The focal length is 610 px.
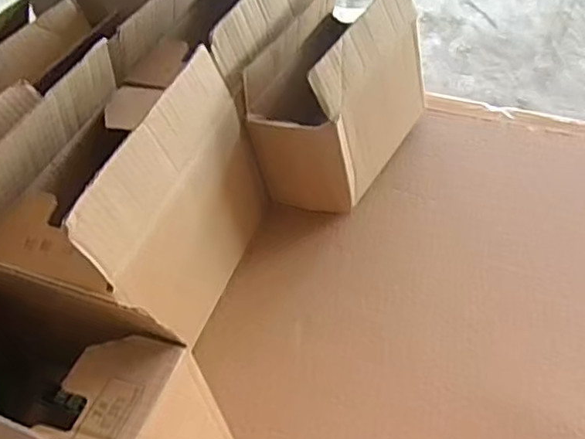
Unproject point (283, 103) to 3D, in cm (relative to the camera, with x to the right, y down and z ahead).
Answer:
(-0.9, -13.1, 69.4)

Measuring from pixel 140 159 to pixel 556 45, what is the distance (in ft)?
6.63

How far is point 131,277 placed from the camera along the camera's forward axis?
49.3 cm

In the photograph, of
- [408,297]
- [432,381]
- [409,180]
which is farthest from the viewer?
[409,180]

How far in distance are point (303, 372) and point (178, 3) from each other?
412 mm

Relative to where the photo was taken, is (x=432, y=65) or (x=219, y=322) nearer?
(x=219, y=322)

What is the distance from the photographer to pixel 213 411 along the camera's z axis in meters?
0.49

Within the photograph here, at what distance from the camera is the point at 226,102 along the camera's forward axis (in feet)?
1.92

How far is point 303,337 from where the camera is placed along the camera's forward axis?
0.61m

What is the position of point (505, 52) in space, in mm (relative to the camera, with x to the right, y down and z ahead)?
(762, -597, 2113)

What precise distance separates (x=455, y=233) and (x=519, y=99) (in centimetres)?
144.5

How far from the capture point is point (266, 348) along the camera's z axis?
59.6cm

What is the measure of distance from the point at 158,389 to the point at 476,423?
276 mm

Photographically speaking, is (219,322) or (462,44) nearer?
(219,322)

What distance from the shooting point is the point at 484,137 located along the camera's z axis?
728mm

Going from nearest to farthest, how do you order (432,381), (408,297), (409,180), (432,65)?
(432,381), (408,297), (409,180), (432,65)

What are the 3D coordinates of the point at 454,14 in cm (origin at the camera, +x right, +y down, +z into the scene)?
(62.3, -78.9, 229.0)

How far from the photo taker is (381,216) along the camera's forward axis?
67.9cm

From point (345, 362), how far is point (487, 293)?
0.515ft

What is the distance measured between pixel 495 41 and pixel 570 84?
1.134 ft

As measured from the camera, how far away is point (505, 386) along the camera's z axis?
0.53m

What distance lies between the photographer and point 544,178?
2.235 ft
